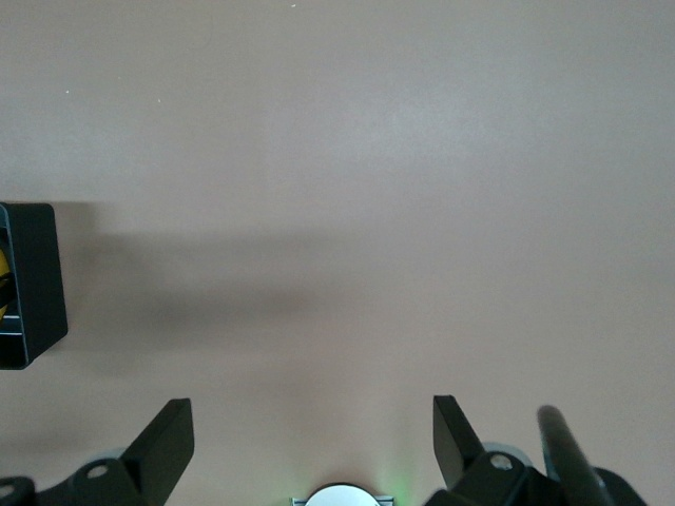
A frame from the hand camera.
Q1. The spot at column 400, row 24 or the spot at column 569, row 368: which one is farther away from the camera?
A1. The spot at column 569, row 368.

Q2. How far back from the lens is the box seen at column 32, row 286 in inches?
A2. 22.8 inches.

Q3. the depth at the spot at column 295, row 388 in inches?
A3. 27.4 inches.

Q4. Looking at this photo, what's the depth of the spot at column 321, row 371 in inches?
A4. 27.1 inches.

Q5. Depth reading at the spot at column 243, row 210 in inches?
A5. 25.0 inches.

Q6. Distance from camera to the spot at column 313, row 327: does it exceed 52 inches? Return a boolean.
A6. False

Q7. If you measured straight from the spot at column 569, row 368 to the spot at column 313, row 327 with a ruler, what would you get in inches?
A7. 17.0 inches.

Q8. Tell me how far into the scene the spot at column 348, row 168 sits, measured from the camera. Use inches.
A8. 24.3 inches.

